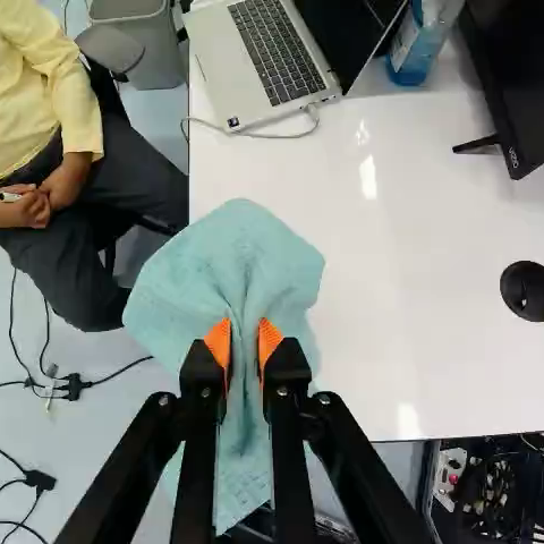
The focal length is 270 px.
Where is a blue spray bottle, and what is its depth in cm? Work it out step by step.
Location: (415, 47)
Edge pixels: (398, 28), (441, 48)
Apparent size = √((441 − 398)² + (48 − 28)²) = 47 px
Actual size ≈ 7.5 cm
Depth = focal length × actual size / apparent size = 270 × 7.5 / 47 = 43.1 cm
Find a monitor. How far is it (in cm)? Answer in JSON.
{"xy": [537, 68], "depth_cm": 33.2}
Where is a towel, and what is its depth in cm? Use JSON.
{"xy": [238, 255], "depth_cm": 20.0}
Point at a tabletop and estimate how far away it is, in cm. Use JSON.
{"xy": [400, 262], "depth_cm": 40.5}
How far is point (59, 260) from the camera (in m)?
0.65
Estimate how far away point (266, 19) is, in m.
0.53
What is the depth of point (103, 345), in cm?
120.8
